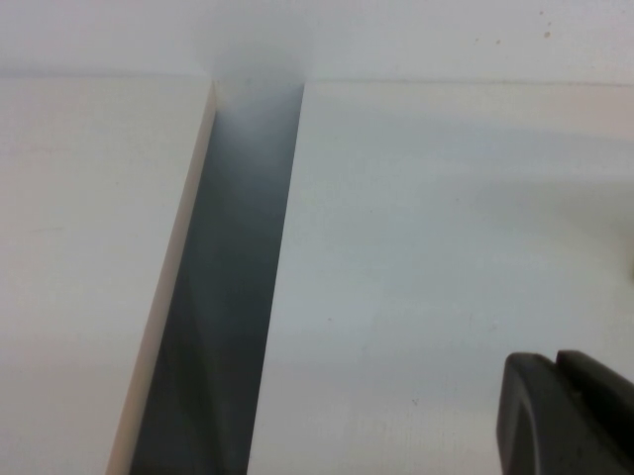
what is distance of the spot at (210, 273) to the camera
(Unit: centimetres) Approximately 77.4 cm.
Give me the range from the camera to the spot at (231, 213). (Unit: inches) It's roughly 28.1 in from the lens.
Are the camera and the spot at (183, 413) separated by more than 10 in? Yes
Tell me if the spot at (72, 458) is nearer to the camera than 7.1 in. No
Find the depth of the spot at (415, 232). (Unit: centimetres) Depth: 40.6 cm.
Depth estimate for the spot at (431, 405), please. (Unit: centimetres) I'd estimate 29.7 cm.
